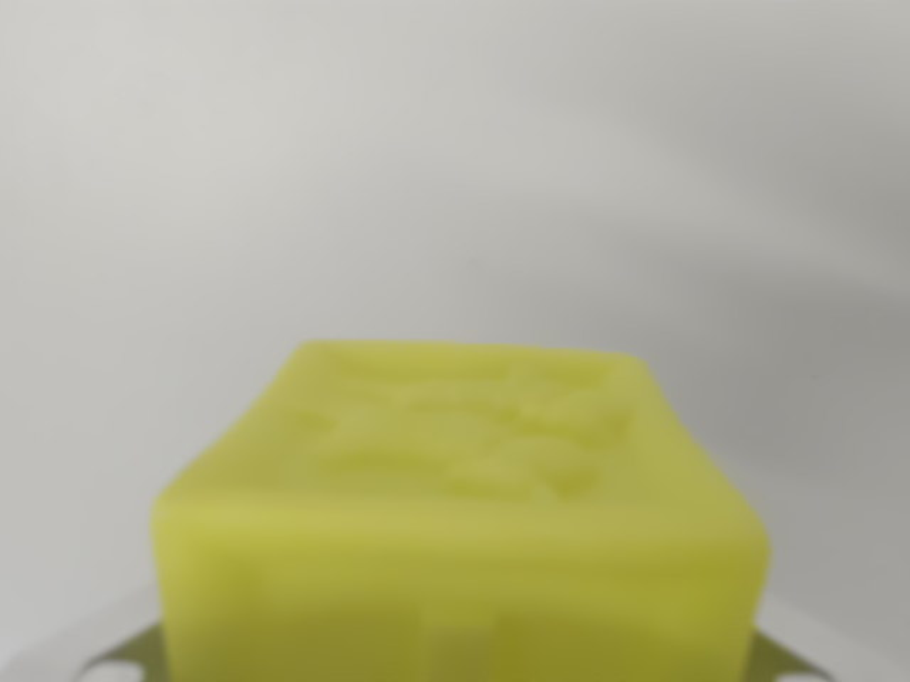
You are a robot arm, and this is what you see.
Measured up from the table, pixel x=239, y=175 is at 0 millimetres.
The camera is 279 millimetres above the table.
